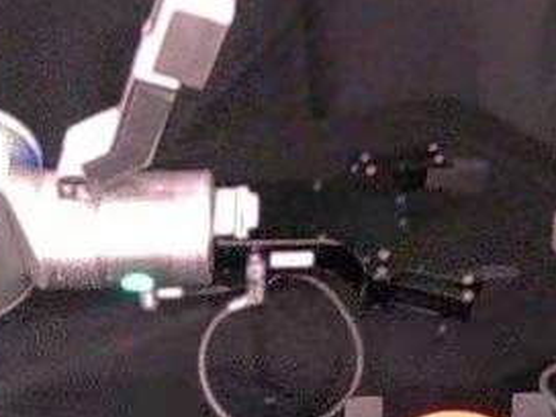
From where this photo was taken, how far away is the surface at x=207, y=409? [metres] approx. 0.464m
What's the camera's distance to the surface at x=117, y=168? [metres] approx. 0.370m
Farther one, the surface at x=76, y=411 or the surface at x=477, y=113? the surface at x=477, y=113
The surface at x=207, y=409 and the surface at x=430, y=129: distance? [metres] approx. 0.452m
